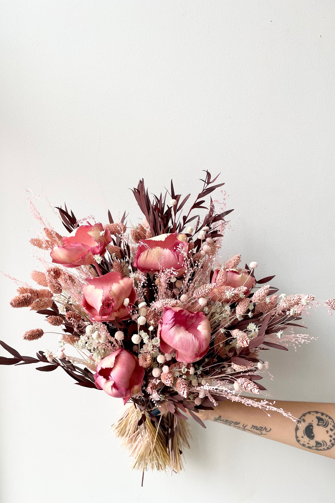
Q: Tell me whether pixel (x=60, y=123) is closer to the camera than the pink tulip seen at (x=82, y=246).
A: no
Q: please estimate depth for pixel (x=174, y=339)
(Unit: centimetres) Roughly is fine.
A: 55 centimetres
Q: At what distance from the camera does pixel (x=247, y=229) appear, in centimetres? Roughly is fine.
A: 83 centimetres
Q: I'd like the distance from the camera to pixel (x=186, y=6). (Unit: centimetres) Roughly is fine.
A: 83 centimetres
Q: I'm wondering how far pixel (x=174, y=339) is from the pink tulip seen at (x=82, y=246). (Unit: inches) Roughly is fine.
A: 7 inches
